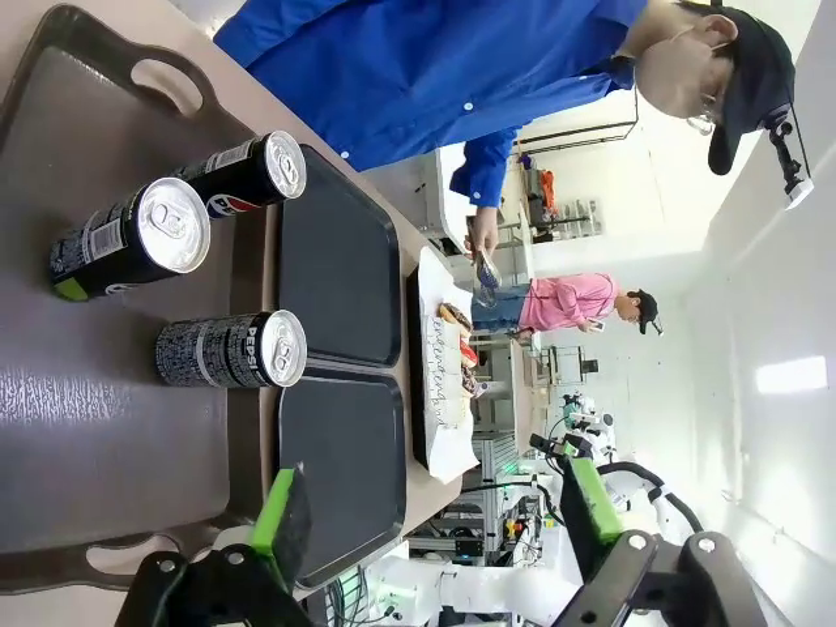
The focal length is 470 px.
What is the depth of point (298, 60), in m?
0.589
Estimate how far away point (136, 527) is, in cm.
28.5
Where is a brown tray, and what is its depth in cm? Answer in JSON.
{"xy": [92, 433], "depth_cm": 26.7}
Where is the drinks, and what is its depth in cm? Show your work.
Position in the image: (233, 352)
Endpoints: (228, 316), (232, 388)
Span in the image = √((232 - 228)² + (388 - 316)²) = 72 px
Real span ≈ 4.9 cm
Depth = focal length · real span / span in the image = 470 · 4.9 / 72 = 32.0 cm
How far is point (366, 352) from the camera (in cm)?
68.4
